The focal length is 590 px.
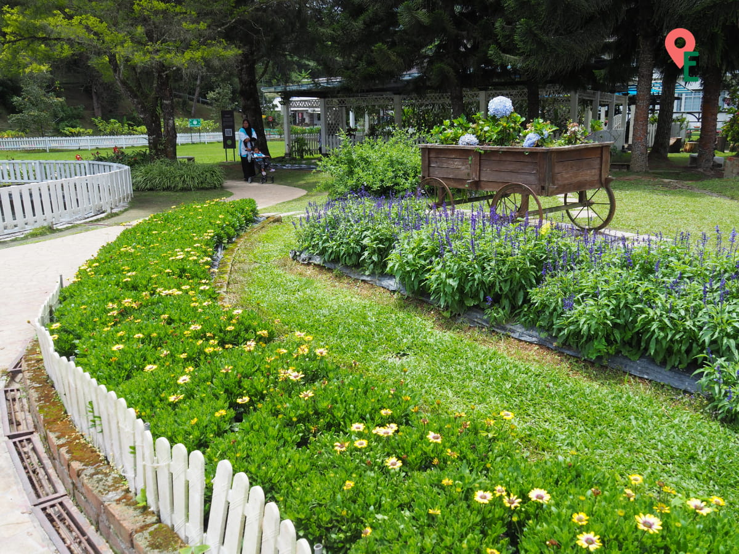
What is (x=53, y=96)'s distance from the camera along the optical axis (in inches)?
1770

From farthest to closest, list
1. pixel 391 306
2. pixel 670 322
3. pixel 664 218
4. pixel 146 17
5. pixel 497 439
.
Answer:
pixel 146 17
pixel 664 218
pixel 391 306
pixel 670 322
pixel 497 439

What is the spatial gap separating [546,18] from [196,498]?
1597cm

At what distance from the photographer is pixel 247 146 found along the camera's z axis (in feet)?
54.0

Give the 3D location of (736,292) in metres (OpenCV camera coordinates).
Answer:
(2.40, 0.10, 3.84)

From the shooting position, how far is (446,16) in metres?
16.7

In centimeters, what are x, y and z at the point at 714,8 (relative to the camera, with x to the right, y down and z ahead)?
(801, -624, 1366)

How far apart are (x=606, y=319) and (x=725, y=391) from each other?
2.61 ft

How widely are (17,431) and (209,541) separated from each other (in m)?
2.11

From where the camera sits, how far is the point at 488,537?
209cm

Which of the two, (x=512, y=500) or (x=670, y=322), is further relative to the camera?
(x=670, y=322)

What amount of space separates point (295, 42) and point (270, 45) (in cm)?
91

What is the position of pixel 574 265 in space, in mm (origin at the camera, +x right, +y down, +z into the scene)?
(1558, -87, 4477)

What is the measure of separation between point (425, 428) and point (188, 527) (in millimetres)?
1157

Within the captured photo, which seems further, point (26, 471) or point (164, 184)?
point (164, 184)

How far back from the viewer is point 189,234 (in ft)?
24.5

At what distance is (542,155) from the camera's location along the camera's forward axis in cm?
668

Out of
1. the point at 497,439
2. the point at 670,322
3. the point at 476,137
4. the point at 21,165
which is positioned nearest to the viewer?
the point at 497,439

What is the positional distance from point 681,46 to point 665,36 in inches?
29.1

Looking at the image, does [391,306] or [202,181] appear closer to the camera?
[391,306]

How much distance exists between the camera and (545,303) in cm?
440

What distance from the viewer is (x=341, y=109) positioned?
26109 mm

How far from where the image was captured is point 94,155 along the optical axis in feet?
67.2
